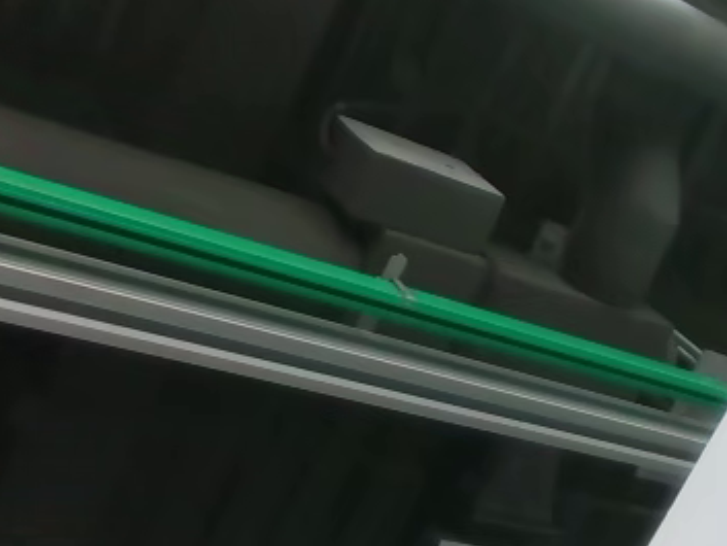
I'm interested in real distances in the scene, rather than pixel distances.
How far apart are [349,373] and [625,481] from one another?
1119 mm

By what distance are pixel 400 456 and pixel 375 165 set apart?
0.80m

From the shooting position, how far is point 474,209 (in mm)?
2767

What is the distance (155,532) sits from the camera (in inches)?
116.41

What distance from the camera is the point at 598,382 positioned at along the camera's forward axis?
2.98 meters

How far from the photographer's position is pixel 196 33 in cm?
270.6

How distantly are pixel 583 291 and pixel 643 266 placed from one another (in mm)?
160

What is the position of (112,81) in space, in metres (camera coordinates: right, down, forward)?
(-0.579, -0.445, 2.952)

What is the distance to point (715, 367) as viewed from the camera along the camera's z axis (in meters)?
3.36

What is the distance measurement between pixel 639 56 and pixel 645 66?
44 millimetres

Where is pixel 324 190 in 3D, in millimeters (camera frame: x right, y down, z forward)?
(-86, -181, 2760)

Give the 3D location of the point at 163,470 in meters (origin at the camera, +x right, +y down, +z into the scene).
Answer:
(-0.451, 0.449, 2.887)

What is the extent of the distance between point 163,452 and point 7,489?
335 millimetres

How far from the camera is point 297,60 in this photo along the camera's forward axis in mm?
2774

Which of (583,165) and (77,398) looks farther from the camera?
(583,165)

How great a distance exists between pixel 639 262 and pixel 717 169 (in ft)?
3.27

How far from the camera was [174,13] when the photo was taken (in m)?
2.90

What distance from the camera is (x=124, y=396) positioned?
2767 mm

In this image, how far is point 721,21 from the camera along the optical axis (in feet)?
10.15

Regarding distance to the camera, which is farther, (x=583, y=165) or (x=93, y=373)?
(x=583, y=165)
